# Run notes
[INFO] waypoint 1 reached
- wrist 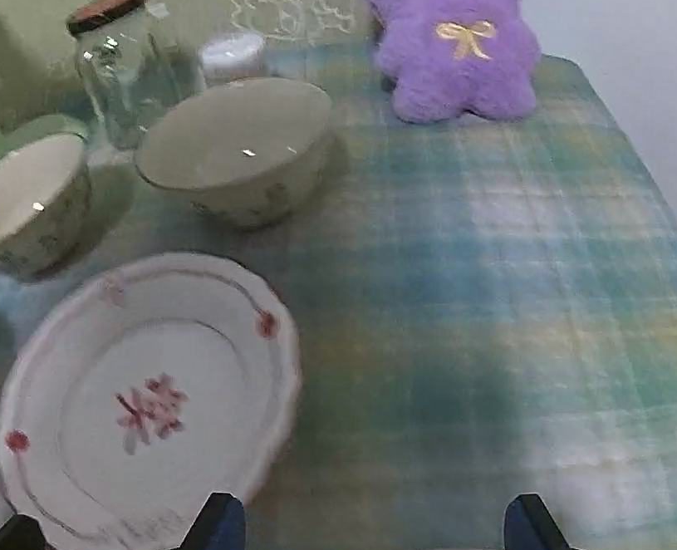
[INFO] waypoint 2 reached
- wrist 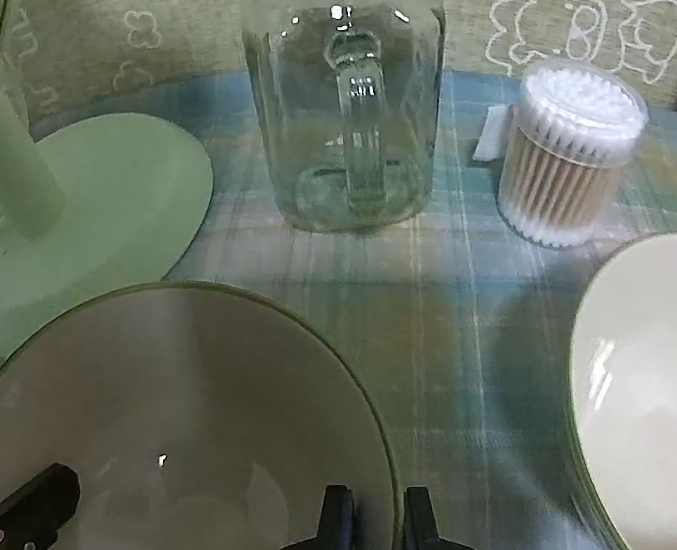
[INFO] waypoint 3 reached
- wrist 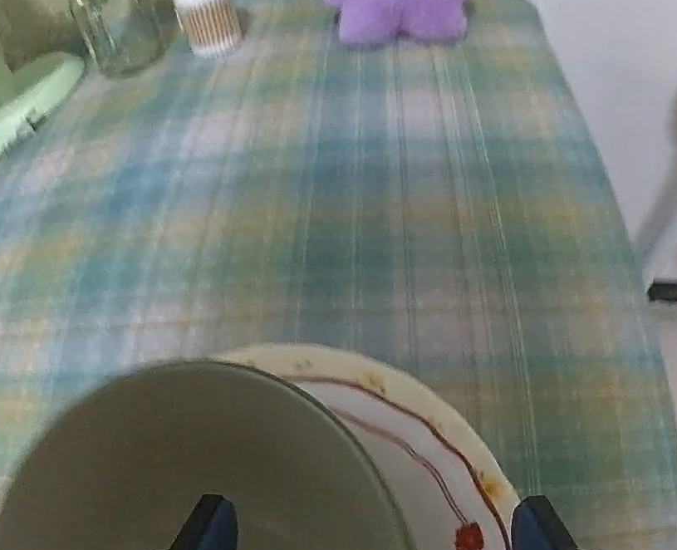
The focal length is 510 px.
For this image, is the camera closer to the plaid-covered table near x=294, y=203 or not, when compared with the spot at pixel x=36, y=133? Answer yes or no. Yes
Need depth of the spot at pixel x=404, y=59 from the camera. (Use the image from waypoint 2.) 16.5 centimeters
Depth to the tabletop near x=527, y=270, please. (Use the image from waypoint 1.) 29.4 centimeters
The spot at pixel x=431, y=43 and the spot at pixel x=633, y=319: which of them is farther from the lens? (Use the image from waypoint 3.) The spot at pixel x=431, y=43
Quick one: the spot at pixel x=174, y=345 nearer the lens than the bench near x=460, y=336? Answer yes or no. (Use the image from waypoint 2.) Yes
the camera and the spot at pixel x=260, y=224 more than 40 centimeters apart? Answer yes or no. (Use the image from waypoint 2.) No
